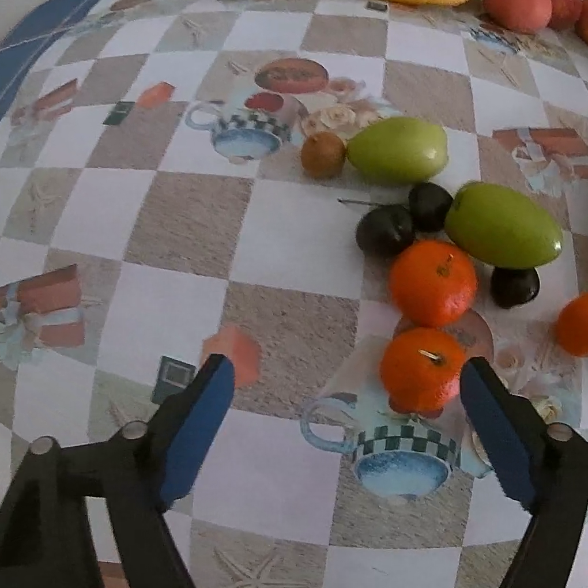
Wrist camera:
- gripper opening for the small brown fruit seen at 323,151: 2.4 centimetres
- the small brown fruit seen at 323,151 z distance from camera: 17.9 centimetres
